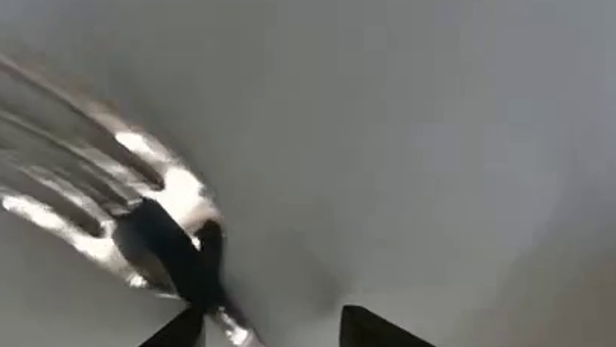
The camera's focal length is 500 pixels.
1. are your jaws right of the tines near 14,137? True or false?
true
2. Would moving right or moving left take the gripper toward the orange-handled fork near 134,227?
left
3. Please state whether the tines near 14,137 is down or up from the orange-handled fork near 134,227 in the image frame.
up
